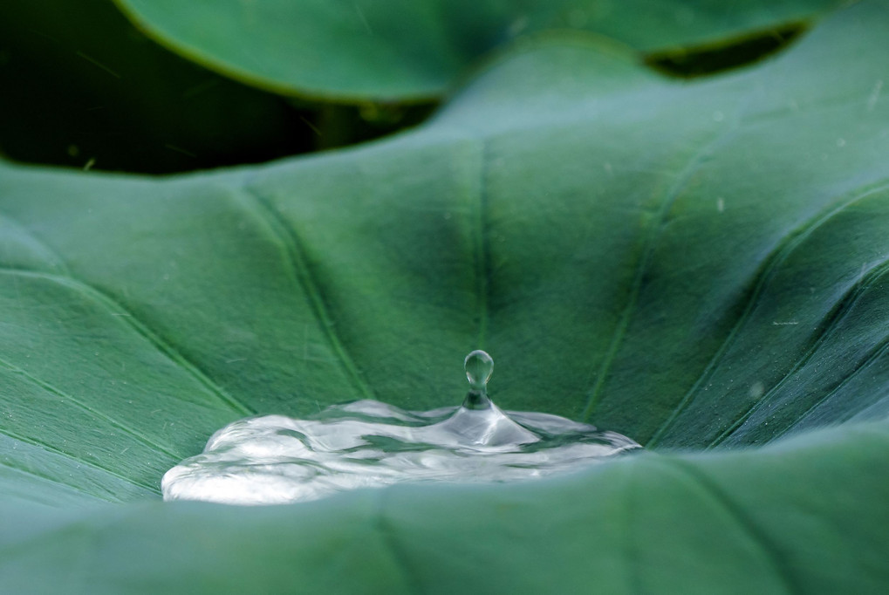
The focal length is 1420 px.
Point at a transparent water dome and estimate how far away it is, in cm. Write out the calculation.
Position in the image: (385, 447)
Edge pixels: (165, 475), (638, 444)
Span in pixels = √((638 - 165)² + (475 - 444)²) = 474 px
Actual span ≈ 8.0 cm
Depth = focal length × actual span / span in pixels = 1420 × 8.0 / 474 = 24.0 cm
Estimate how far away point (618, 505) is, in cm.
18.7
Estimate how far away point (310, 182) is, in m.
0.318
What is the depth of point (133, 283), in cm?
28.5
